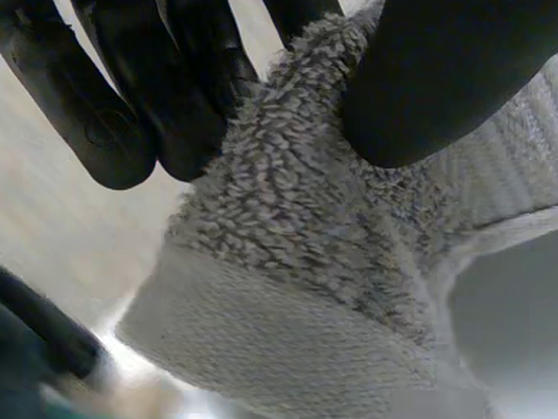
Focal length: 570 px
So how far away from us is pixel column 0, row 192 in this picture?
50.2 cm
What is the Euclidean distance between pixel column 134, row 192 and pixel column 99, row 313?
12.7 cm
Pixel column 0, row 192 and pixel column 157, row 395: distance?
26.2 cm
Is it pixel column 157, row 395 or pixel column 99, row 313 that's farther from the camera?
Pixel column 99, row 313
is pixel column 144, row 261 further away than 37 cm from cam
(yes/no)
Yes
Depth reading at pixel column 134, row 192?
55.5 cm
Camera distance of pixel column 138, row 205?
56.0 cm
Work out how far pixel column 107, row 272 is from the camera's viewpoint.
55.9 cm
